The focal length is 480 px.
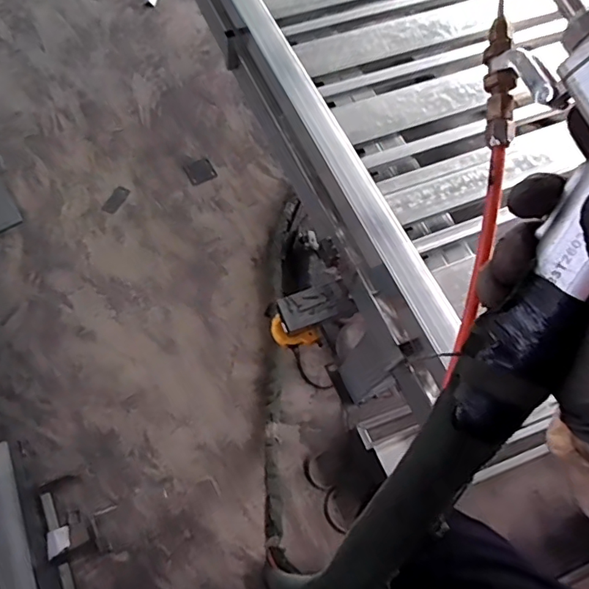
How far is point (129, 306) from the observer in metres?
1.55

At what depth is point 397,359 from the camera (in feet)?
2.39

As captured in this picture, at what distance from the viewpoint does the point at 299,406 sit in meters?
1.48

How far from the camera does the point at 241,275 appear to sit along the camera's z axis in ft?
5.36

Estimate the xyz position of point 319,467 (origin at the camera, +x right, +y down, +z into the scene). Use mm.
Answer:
(69, 492, 1411)

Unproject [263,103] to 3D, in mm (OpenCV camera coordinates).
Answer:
(-58, -361, 890)

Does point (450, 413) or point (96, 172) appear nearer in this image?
point (450, 413)

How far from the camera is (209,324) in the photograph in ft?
4.83

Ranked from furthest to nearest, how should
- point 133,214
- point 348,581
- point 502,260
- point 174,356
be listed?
point 133,214 > point 174,356 > point 348,581 > point 502,260

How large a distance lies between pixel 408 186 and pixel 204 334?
876mm

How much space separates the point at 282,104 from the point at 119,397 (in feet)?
3.25

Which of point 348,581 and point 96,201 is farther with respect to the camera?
point 96,201

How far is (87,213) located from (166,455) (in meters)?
0.89

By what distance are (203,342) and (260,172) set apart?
27.94 inches

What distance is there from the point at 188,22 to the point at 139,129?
0.63m

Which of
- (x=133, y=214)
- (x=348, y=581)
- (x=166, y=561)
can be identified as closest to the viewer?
(x=348, y=581)

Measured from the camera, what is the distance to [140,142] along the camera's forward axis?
1.85 metres

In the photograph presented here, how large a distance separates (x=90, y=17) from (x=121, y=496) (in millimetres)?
2044

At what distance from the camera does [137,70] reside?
202.5 cm

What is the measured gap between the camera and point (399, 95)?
82.9cm

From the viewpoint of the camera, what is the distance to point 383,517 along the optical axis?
0.34 metres

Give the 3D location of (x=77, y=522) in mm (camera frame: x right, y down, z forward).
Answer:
(-579, 604, 1279)

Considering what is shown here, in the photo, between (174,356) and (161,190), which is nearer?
(174,356)
